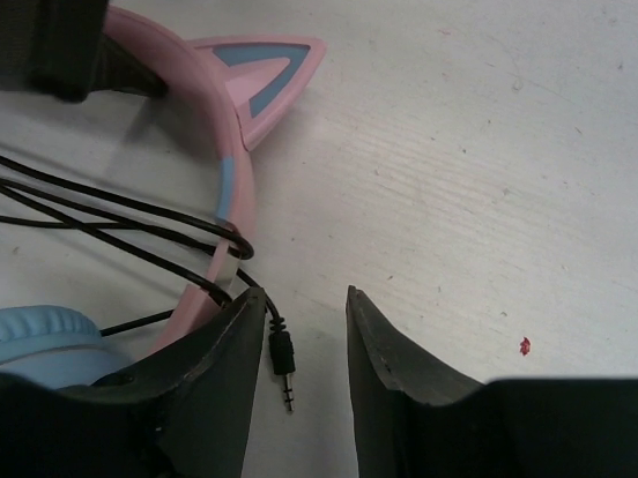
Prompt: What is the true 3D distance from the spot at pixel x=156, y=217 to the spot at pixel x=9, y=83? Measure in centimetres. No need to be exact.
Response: About 10 cm apart.

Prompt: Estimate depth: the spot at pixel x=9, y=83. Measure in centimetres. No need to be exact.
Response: 9 cm or so.

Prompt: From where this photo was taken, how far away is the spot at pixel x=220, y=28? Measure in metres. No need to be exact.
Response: 0.21 m or so.

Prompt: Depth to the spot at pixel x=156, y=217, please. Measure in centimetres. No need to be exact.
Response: That's 18 cm.

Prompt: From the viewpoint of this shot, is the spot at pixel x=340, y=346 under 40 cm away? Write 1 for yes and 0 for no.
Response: 1

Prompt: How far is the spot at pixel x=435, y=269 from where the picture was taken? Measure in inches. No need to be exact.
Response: Around 7 in.

